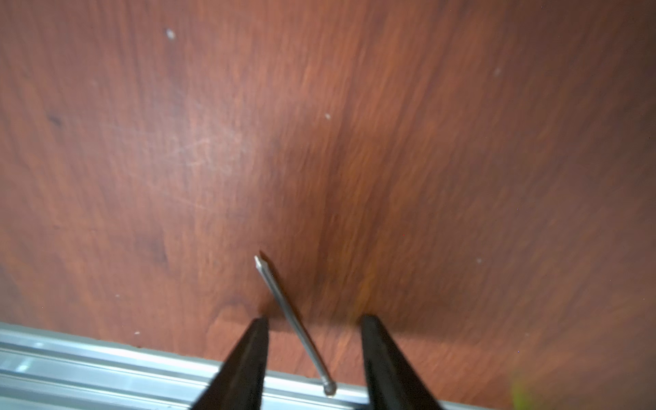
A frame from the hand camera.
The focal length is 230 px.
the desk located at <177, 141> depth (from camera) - 6.2 cm.
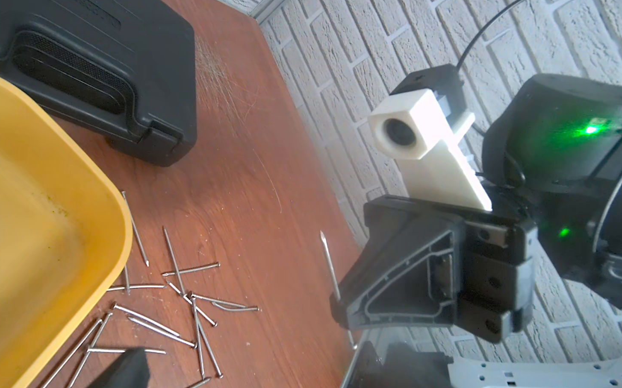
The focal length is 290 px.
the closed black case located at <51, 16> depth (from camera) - 19.8 cm.
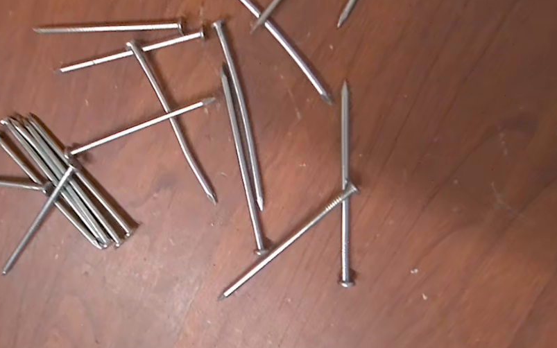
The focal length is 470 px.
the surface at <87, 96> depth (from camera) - 19.9 cm.
